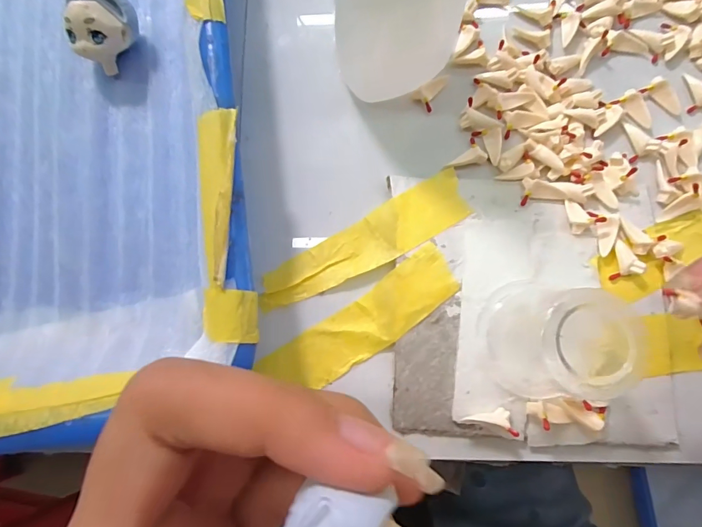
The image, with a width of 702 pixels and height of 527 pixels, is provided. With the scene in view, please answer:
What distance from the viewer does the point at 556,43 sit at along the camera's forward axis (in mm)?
157

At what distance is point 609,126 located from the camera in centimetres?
14.9

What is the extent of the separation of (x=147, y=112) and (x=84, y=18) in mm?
35

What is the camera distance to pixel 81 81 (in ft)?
0.50

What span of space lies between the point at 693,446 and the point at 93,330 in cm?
20.5

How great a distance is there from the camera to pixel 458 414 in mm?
131

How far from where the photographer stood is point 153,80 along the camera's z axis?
0.15 m

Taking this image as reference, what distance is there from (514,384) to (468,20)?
5.62 inches

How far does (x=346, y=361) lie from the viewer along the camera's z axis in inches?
5.48

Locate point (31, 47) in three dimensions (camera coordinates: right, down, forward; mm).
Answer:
(-132, -89, 155)

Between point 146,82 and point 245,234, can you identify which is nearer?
point 245,234

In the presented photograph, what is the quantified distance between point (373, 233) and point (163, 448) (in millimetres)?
95

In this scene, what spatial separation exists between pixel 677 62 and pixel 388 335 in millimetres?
158

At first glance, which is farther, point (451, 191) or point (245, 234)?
point (451, 191)

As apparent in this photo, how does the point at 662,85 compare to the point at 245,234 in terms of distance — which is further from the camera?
the point at 662,85

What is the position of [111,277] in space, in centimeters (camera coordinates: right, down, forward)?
(-8.8, 0.5, 14.1)

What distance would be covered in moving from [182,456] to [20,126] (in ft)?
0.50

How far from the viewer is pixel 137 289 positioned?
0.466 feet

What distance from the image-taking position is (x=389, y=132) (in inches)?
6.04

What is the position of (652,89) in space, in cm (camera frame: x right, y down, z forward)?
(11.6, -6.7, 15.1)

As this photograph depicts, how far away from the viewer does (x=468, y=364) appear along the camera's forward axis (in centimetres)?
13.3
